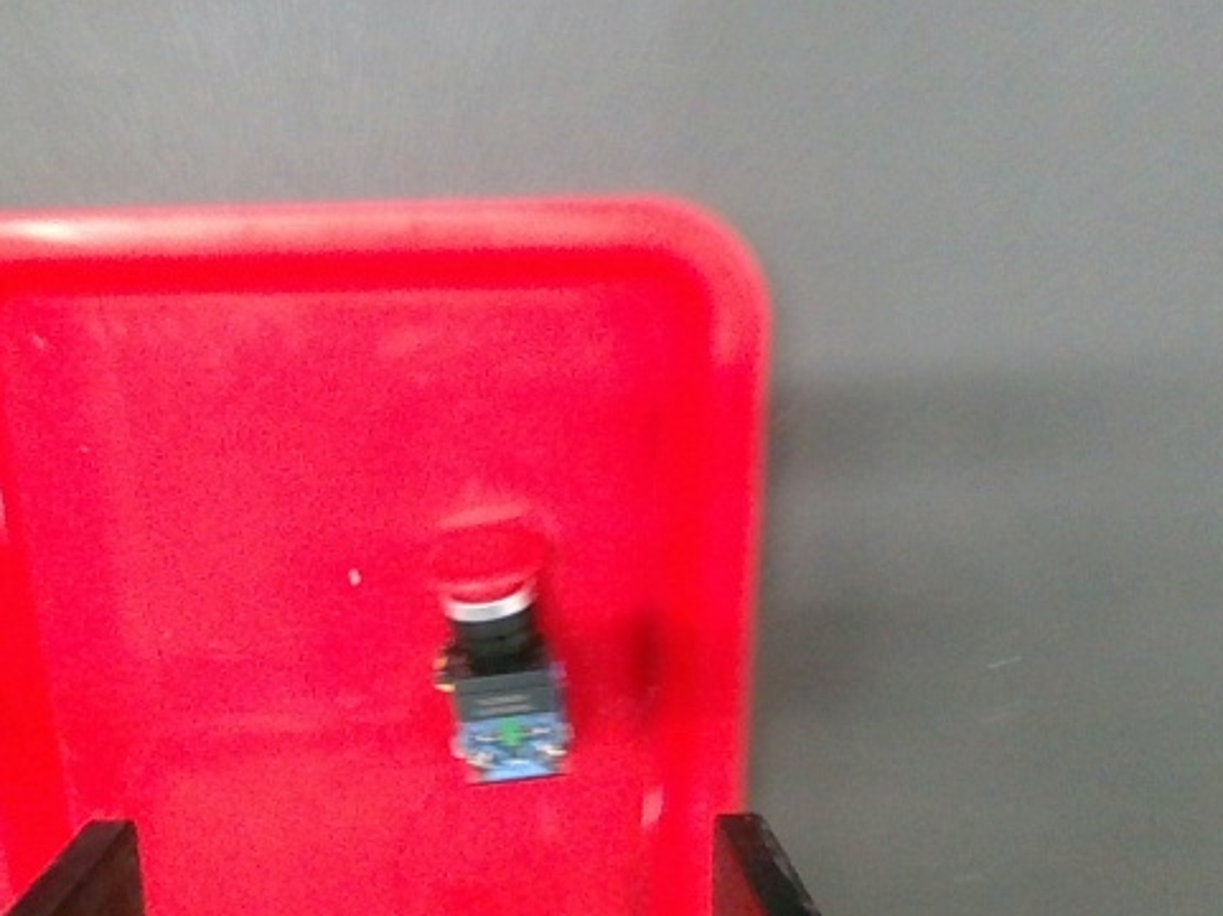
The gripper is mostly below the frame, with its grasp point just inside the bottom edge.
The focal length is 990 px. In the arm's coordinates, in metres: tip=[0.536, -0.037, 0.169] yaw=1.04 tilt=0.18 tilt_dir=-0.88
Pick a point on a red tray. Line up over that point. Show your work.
Red tray: pixel (181, 525)
Going straight down, the gripper lands at: (488, 592)
Gap right in the image ≈ -0.104 m
Gap up in the image ≈ 0.014 m
Image right, in the arm's axes = (cos(yaw), sin(yaw)) = (cos(1.04), sin(1.04)) = (0.506, 0.862)
Image up, in the arm's axes = (-sin(yaw), cos(yaw)) = (-0.862, 0.506)
Move = gap right × image right + gap up × image up = -0.104 × (0.506, 0.862) + 0.014 × (-0.862, 0.506) = (-0.065, -0.083) m
Goal = tip + move = (0.536, -0.037) + (-0.065, -0.083) = (0.471, -0.120) m
Length of the move = √((-0.065)² + (-0.083)²) = 0.105 m
Already lined up (within 0.02 m)? 0.105 ≥ 0.02, so no
